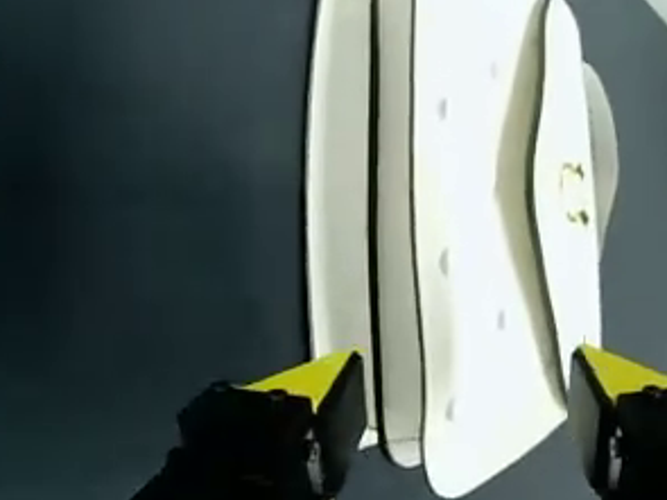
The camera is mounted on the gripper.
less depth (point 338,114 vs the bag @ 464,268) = the bag @ 464,268
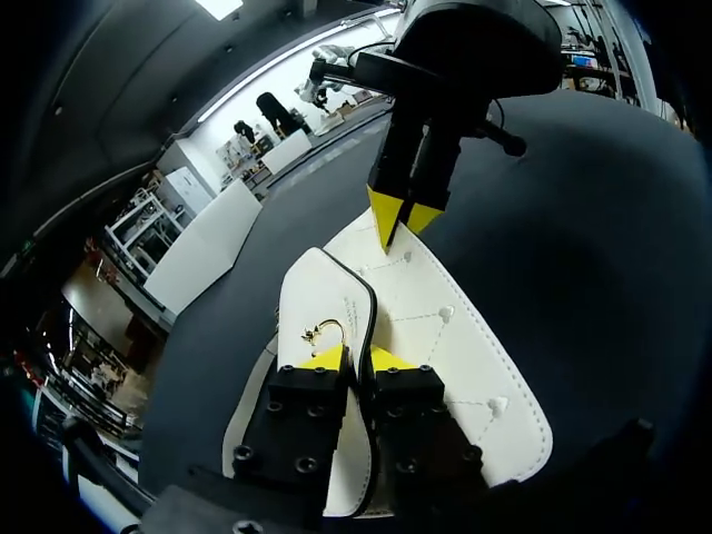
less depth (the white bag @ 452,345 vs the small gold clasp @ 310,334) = the white bag
